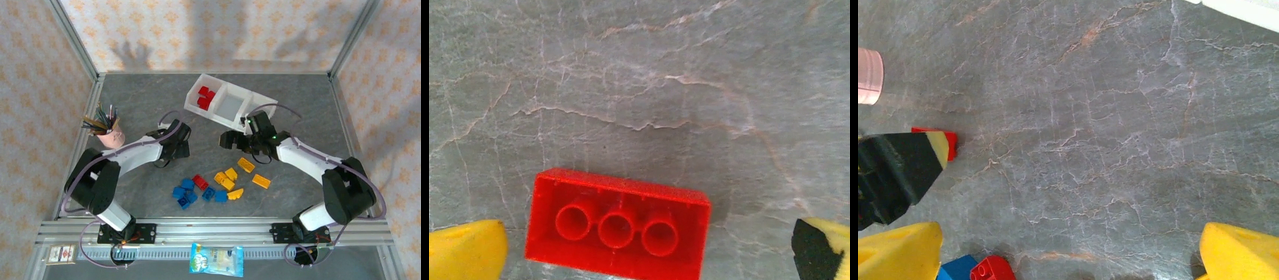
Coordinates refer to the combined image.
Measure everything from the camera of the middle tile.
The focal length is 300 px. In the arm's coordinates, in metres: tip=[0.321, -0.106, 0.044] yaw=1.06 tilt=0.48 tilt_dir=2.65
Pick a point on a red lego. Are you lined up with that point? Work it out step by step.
Red lego: at (619, 229)
Going straight down, the gripper lands at: (646, 222)
Offset right in the image ≈ -0.011 m
Offset up in the image ≈ -0.004 m
Image right, in the arm's axes = (cos(yaw), sin(yaw)) = (cos(1.06), sin(1.06)) = (0.489, 0.872)
Image up, in the arm's axes = (-sin(yaw), cos(yaw)) = (-0.872, 0.489)
Move = offset right * image right + offset up * image up = -0.011 * (0.489, 0.872) + (-0.004) * (-0.872, 0.489) = (-0.002, -0.012) m
Goal = tip + move = (0.321, -0.106) + (-0.002, -0.012) = (0.319, -0.118) m
Length of the move = sqrt((-0.002)^2 + (-0.012)^2) = 0.012 m
Lined up (within 0.02 m)? 0.012 < 0.02, so yes
